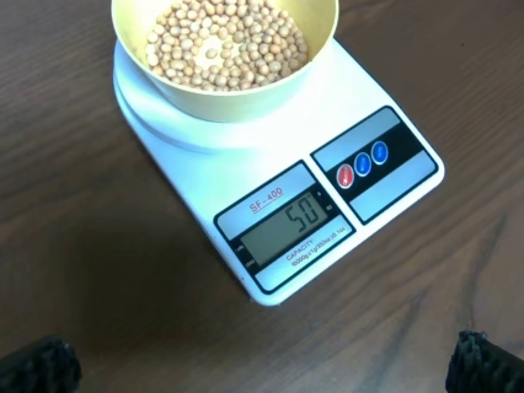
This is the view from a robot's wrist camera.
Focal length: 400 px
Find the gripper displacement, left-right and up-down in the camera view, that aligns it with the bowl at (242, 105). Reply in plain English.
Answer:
1.2 centimeters to the left and 3.4 centimeters up to line up with the bowl at (242, 105).
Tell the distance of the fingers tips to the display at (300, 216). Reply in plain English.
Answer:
My estimate: 15.0 centimeters.
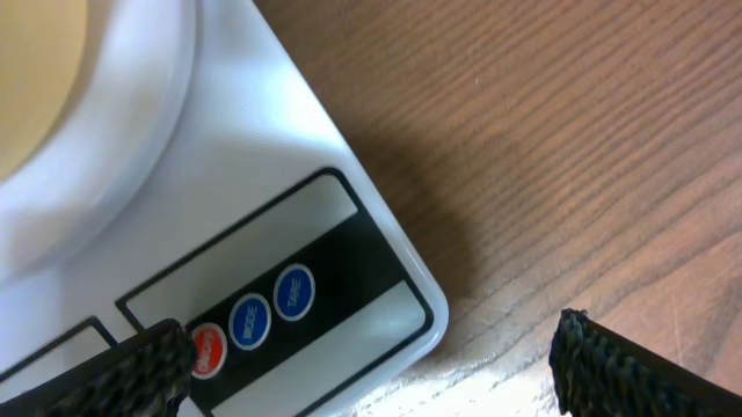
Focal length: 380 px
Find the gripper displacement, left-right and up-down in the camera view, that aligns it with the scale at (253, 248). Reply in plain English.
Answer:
3.1 centimeters to the left and 1.9 centimeters up to line up with the scale at (253, 248).
